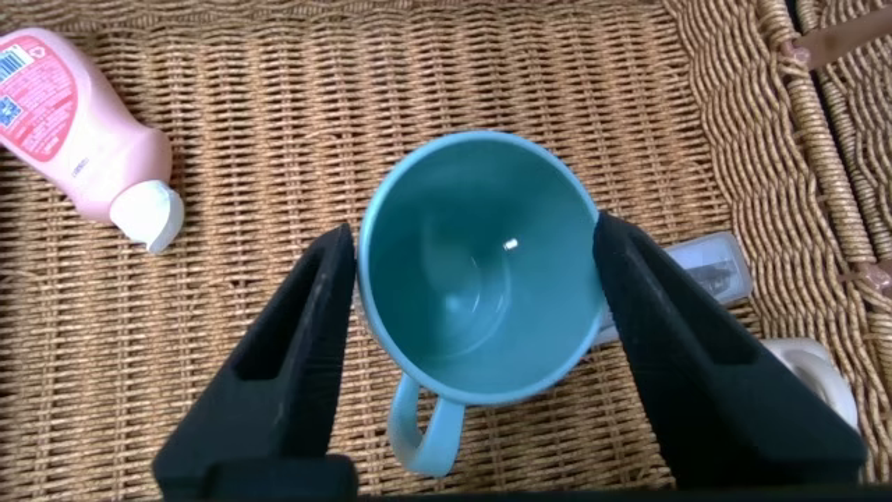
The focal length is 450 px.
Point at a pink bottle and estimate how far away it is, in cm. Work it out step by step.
Pixel: (77, 133)
Edges: (50, 180), (121, 101)
Size in the image = √((121 - 50)² + (180 - 101)²) = 106 px
True size ≈ 4.7 cm
Depth = focal length × true size / size in the image = 450 × 4.7 / 106 = 20.0 cm
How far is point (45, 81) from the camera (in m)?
0.204
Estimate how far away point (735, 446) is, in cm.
6.7
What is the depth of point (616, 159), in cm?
25.7
